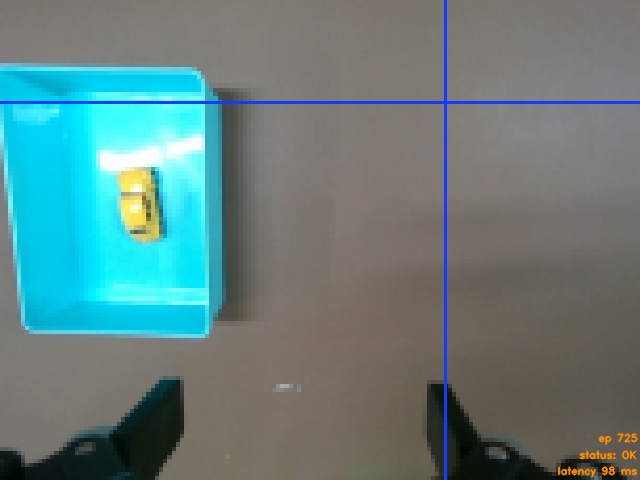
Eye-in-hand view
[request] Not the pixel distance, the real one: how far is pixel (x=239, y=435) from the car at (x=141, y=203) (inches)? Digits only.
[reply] 15.3
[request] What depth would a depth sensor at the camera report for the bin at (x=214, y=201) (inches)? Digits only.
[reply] 21.6
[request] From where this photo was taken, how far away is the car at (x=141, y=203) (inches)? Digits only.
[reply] 22.3
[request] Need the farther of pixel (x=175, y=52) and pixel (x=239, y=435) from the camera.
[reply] pixel (x=239, y=435)
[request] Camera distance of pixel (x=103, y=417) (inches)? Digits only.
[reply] 25.9
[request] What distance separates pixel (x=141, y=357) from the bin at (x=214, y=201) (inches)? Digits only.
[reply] 11.2
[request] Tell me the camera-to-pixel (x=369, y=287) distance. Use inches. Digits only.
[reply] 24.0
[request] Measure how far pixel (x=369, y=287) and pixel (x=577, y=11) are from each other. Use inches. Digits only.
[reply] 18.2
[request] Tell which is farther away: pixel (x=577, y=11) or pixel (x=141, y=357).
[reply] pixel (x=141, y=357)
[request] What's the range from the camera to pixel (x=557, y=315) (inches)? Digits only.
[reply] 23.9
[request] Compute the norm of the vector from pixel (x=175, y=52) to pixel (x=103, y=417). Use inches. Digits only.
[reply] 22.2
